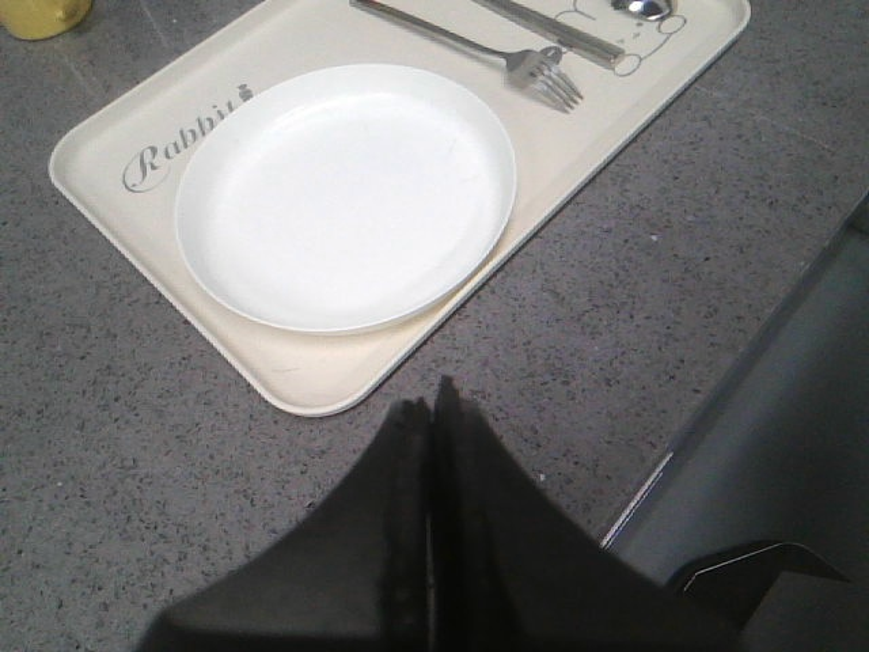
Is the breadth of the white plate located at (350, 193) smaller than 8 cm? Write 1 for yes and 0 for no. 0
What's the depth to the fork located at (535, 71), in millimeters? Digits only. 412
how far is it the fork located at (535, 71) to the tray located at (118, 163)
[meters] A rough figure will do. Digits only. 0.26
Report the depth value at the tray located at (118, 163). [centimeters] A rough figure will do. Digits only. 41
